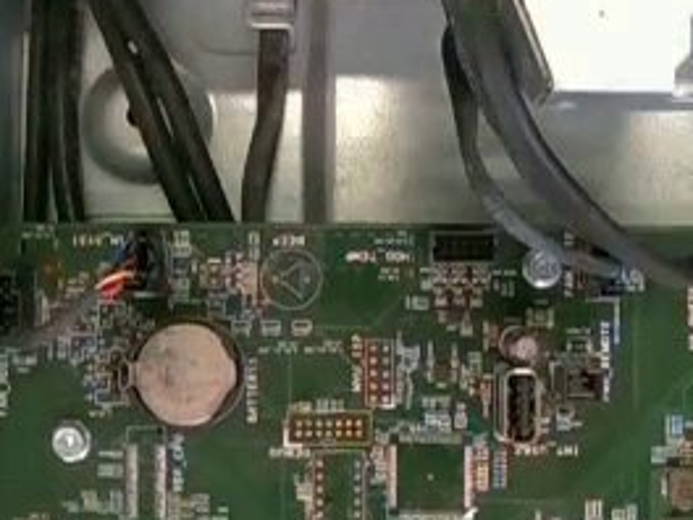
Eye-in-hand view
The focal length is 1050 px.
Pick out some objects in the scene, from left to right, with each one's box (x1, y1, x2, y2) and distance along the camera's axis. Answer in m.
- silver screw: [50, 420, 92, 465], 0.208 m
- black cable: [441, 32, 625, 278], 0.155 m
- silver screw: [522, 249, 564, 289], 0.209 m

